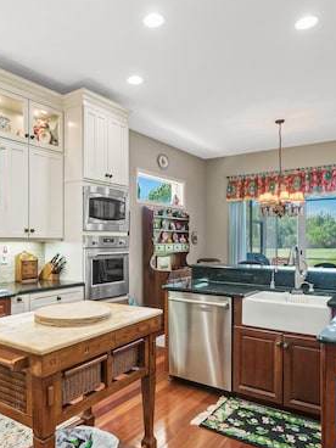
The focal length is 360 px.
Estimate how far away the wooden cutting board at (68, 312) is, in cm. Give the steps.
Edge pixels: (33, 319), (111, 309)
True size: about 38.4 cm
Apparent size = sqrt((111 - 33)^2 + (319 - 309)^2) = 79 px
Depth = focal length * true size / apparent size = 360 * 38.4 / 79 = 175.0 cm
